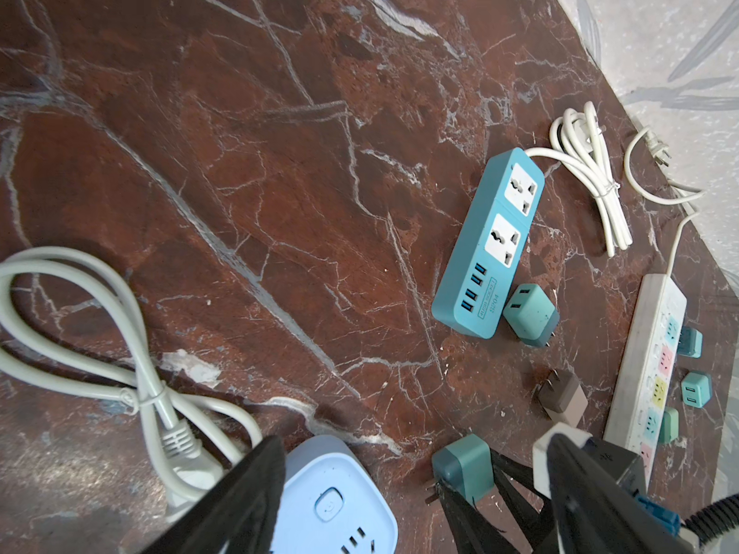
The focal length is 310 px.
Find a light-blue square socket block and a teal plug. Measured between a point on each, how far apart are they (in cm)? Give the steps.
Light-blue square socket block: at (480, 270), depth ≈ 26.0 cm
Teal plug: at (530, 310), depth ≈ 29.5 cm
Difference across the image ≈ 6.5 cm
Depth difference = 29.5 - 26.0 = 3.5 cm
Distance = √(difference across the image² + depth difference²) = √(6.5² + 3.5²) = 7.4 cm
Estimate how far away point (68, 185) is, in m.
0.157
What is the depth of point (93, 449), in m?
0.160
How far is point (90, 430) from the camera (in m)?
0.160
